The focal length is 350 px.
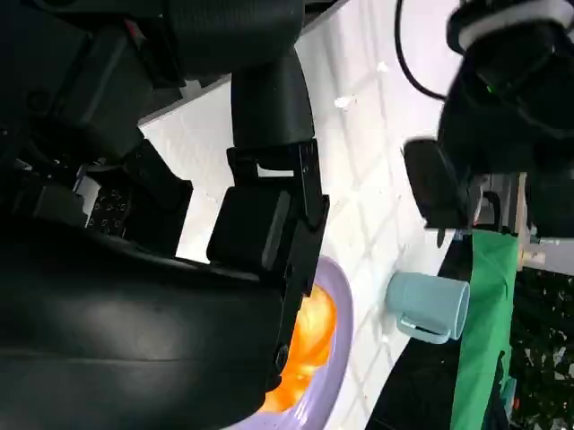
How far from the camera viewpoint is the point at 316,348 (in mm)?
350

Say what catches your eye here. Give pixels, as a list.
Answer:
- mug (430, 307)
- plate (336, 354)
